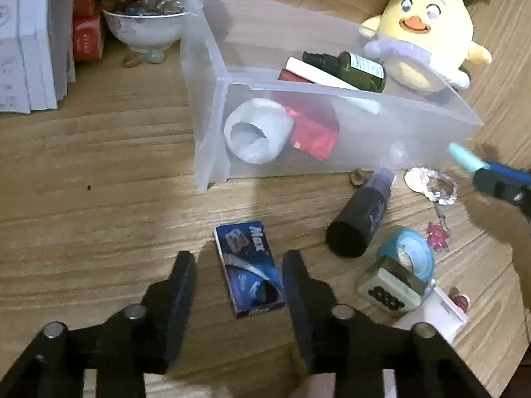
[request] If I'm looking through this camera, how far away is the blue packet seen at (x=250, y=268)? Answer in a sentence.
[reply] The blue packet seen at (x=250, y=268) sits 5.4 in from the camera.
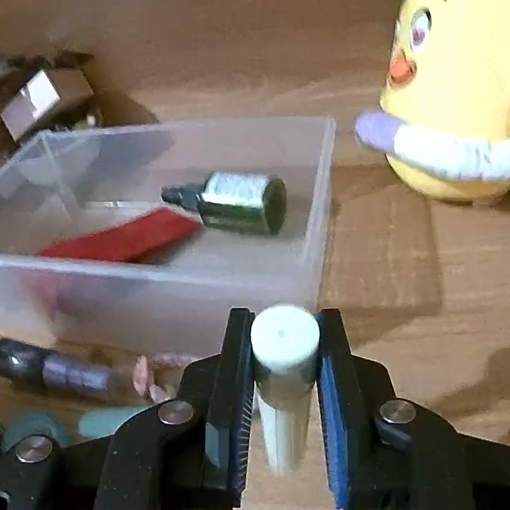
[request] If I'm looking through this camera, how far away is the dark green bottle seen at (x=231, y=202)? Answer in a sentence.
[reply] The dark green bottle seen at (x=231, y=202) sits 12.3 in from the camera.
